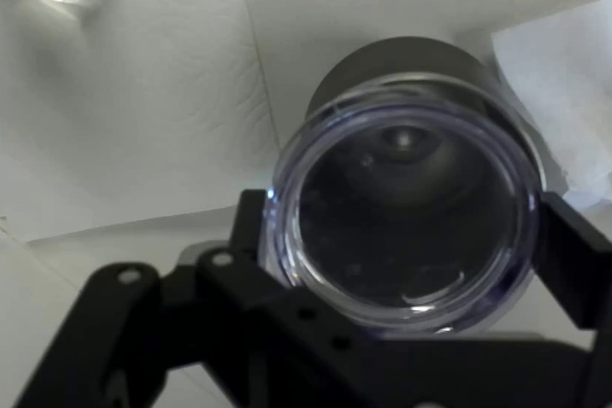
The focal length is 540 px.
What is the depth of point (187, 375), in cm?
34.6
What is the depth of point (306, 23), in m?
0.268
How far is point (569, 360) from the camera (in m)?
0.090
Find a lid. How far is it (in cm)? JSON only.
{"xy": [399, 229], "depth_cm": 18.3}
